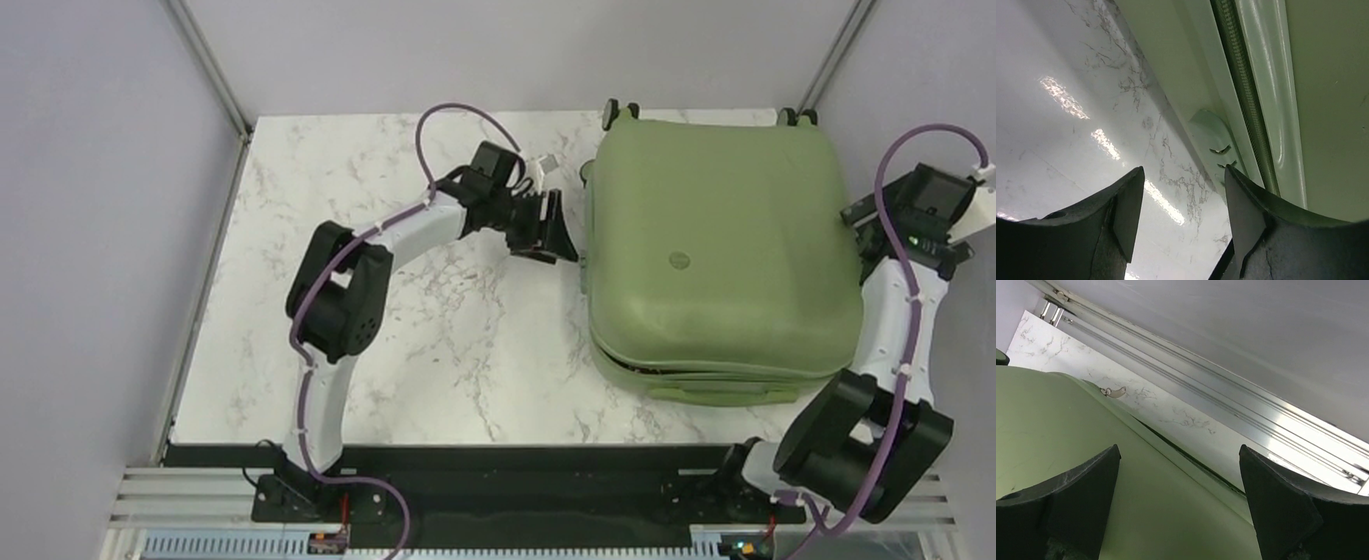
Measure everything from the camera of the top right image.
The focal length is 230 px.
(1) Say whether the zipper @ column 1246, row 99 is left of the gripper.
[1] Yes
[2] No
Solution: [2] No
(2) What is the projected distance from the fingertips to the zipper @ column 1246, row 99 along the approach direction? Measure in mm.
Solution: 13 mm
